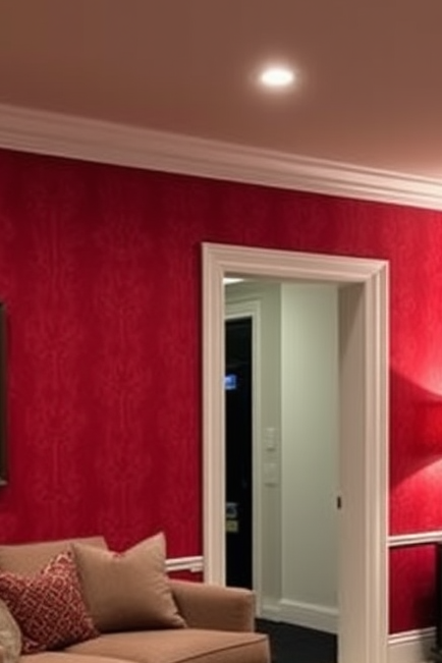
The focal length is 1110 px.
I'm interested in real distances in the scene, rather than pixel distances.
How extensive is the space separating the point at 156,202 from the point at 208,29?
1519 mm

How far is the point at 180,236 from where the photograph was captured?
532 centimetres

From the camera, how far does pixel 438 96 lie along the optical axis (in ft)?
14.9

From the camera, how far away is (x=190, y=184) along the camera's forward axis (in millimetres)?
5382

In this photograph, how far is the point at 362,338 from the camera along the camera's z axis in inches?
232

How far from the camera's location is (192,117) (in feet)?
16.2

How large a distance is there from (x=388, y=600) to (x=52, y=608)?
7.61 ft

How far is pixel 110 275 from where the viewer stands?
5105 millimetres

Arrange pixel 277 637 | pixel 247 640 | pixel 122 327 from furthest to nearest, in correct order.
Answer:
1. pixel 277 637
2. pixel 122 327
3. pixel 247 640

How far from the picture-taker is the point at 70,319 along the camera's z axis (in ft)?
16.4

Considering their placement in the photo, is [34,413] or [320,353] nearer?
[34,413]

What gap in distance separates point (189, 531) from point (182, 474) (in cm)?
27

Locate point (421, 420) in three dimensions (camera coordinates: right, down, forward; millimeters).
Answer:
(1101, 484, 6085)

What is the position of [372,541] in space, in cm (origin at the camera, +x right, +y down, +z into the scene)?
(80, 112, 584)

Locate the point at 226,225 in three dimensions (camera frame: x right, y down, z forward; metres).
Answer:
(0.03, -0.50, 5.47)

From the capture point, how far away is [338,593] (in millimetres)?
6232

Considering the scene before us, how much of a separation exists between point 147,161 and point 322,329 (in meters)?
2.18

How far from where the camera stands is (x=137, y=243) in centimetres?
519

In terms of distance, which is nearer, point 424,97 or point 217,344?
point 424,97

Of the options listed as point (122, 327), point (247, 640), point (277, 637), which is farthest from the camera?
point (277, 637)

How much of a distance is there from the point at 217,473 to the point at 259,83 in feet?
6.08

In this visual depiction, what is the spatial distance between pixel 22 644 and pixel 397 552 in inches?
99.0
